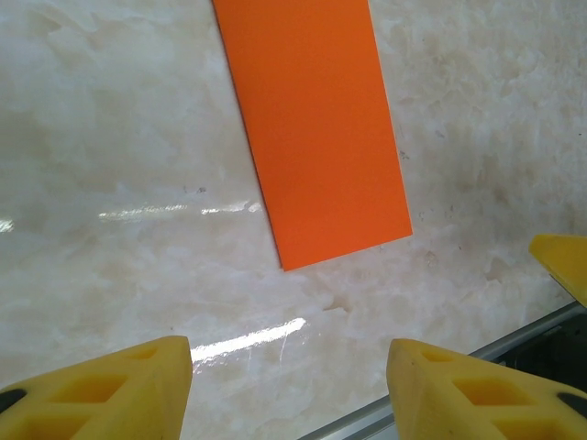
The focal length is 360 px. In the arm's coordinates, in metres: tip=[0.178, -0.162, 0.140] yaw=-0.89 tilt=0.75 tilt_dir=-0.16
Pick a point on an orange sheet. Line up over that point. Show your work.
Orange sheet: at (304, 61)
Going straight down, the gripper lands at: (158, 287)
Gap right in the picture ≈ 0.093 m
Gap up in the picture ≈ 0.148 m
Picture right, in the arm's axes = (cos(yaw), sin(yaw)) = (cos(-0.89), sin(-0.89)) = (0.629, -0.777)
Picture up, in the arm's axes = (-sin(yaw), cos(yaw)) = (0.777, 0.629)
Move = gap right × picture right + gap up × picture up = 0.093 × (0.629, -0.777) + 0.148 × (0.777, 0.629) = (0.173, 0.021) m
New position = tip + move = (0.178, -0.162) + (0.173, 0.021) = (0.351, -0.141) m
Length of the move = √(0.173² + 0.021²) = 0.174 m
Lined up to begin with (within 0.02 m)? 0.174 ≥ 0.02, so no
